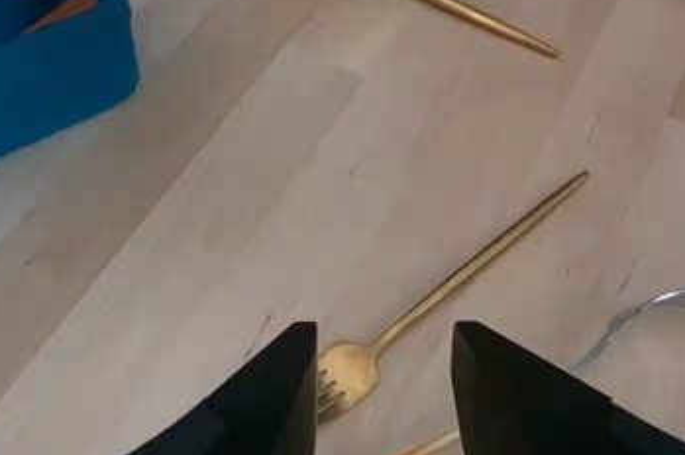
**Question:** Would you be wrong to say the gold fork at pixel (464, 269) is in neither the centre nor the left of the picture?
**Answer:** No.

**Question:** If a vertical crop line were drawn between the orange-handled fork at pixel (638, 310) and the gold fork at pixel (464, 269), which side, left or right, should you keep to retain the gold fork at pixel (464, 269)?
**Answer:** Left.

